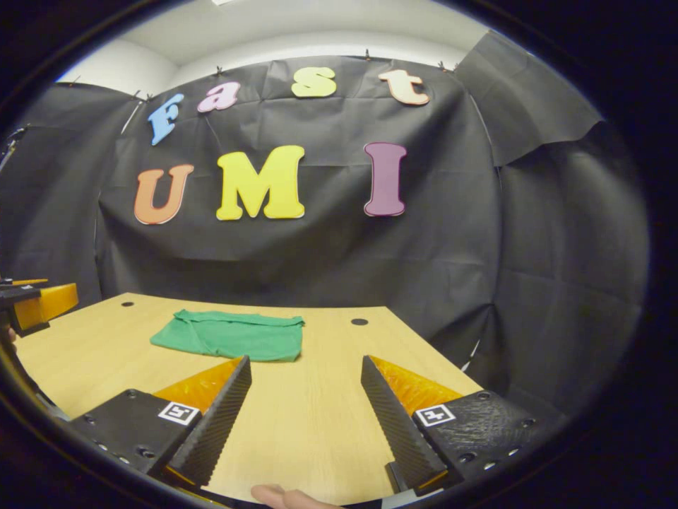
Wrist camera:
The camera's distance to the shirt at (233, 335) comes out to 48.8 centimeters.
The estimated distance from the spot at (353, 167) to the shirt at (233, 335) is 70.7 centimeters.
In this image, the depth of the spot at (210, 125) is roughly 71.6 centimeters.
Of the spot at (466, 385) and the spot at (381, 121), the one farther from the camera is the spot at (381, 121).
